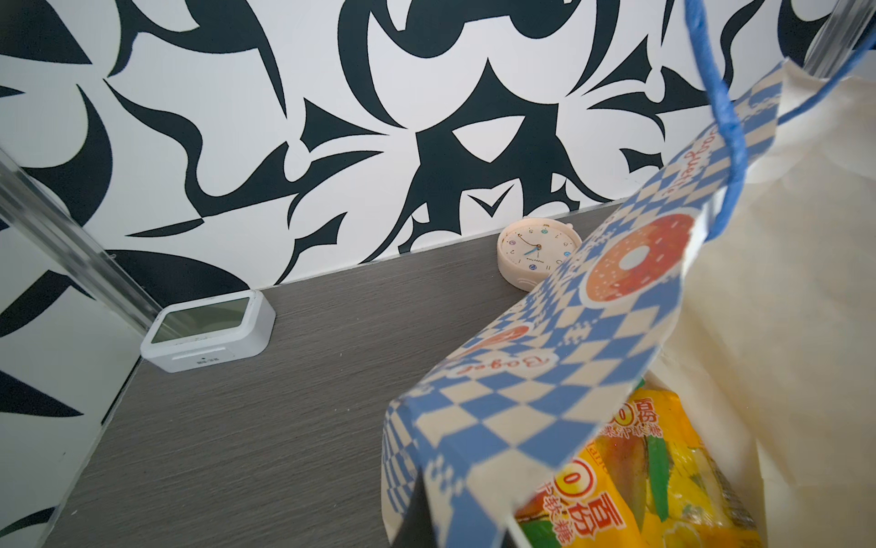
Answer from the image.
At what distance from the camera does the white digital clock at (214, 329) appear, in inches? It's about 15.3 in away.
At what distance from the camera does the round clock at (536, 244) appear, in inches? It's about 18.3 in away.
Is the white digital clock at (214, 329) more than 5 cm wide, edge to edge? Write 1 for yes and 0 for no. 1
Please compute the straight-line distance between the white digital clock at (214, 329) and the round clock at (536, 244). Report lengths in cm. approx 45.0 cm
